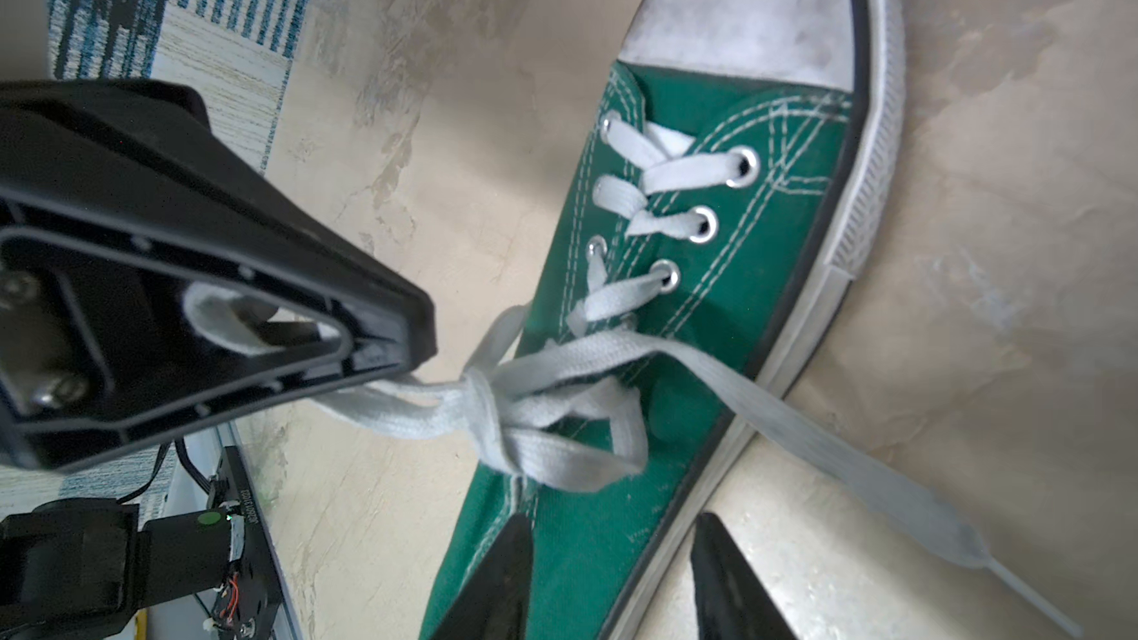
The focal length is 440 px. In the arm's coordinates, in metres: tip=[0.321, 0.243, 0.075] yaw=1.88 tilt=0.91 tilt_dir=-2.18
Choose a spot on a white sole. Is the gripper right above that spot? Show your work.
White sole: pixel (858, 215)
Going straight down, the gripper lands at: (678, 513)
Offset right in the picture ≈ 0.051 m
Offset up in the picture ≈ 0.070 m
Picture right, in the arm's axes = (cos(yaw), sin(yaw)) = (cos(1.88), sin(1.88)) = (-0.304, 0.953)
Picture up, in the arm's axes = (-sin(yaw), cos(yaw)) = (-0.953, -0.304)
Move = offset right × picture right + offset up × picture up = 0.051 × (-0.304, 0.953) + 0.070 × (-0.953, -0.304) = (-0.082, 0.027) m
Goal = tip + move = (0.321, 0.243) + (-0.082, 0.027) = (0.239, 0.270) m
Distance to move = √((-0.082)² + 0.027²) = 0.086 m
Lined up (within 0.02 m)? 0.086 ≥ 0.02, so no
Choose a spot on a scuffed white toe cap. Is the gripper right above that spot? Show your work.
Scuffed white toe cap: pixel (746, 8)
Going straight down, the gripper lands at: (678, 513)
Offset right in the picture ≈ 0.035 m
Offset up in the picture ≈ 0.118 m
Picture right, in the arm's axes = (cos(yaw), sin(yaw)) = (cos(1.88), sin(1.88)) = (-0.304, 0.953)
Picture up, in the arm's axes = (-sin(yaw), cos(yaw)) = (-0.953, -0.304)
Move = offset right × picture right + offset up × picture up = 0.035 × (-0.304, 0.953) + 0.118 × (-0.953, -0.304) = (-0.123, -0.003) m
Goal = tip + move = (0.321, 0.243) + (-0.123, -0.003) = (0.198, 0.240) m
Distance to move = √((-0.123)² + (-0.003)²) = 0.123 m
Lined up (within 0.02 m)? 0.123 ≥ 0.02, so no
